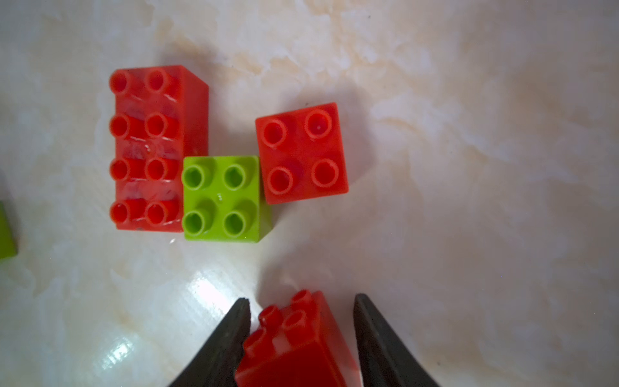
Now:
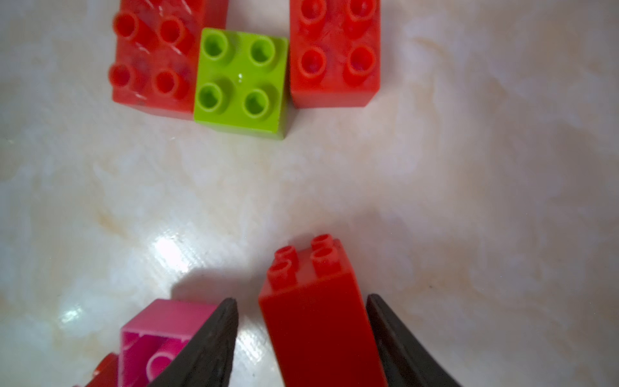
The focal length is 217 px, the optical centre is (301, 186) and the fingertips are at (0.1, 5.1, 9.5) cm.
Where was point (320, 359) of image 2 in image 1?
out of view
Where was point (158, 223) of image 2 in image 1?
[169, 319]
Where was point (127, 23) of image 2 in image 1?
[121, 168]
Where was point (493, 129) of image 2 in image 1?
[478, 196]
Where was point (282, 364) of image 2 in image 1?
out of view
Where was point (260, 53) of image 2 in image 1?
[233, 176]
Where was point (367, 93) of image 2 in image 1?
[337, 194]
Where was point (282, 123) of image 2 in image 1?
[263, 227]
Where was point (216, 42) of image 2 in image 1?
[194, 173]
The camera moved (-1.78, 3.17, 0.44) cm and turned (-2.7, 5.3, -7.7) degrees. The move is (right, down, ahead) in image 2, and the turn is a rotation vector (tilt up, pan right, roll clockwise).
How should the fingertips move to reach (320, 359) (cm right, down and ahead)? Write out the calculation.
In image 1: out of view, so can't triangulate
Estimated depth ≈ 7.6 cm
Right of the camera ≈ 0.7 cm
Down from the camera ≈ 5.7 cm
Offset = (right, down, depth) - fingertips = (0.7, 5.7, 7.6) - (0.1, 5.1, 9.5) = (0.6, 0.6, -1.9) cm
Between the fingers? yes
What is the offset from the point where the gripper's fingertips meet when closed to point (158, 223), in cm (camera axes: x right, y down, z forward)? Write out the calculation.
In image 1: (169, 319)
Lens distortion: small, but non-square pixels can throw off triangulation
Estimated depth ≈ 10.2 cm
Right of the camera = (x - centre x) * depth / focal length = (158 - 301) * 10.2 / 217 = -6.7 cm
Down from the camera = (y - centre y) * depth / focal length = (223 - 186) * 10.2 / 217 = 1.7 cm
Offset = (right, down, depth) - fingertips = (-6.7, 1.7, 10.2) - (0.1, 5.1, 9.5) = (-6.8, -3.4, 0.7) cm
Between the fingers? no
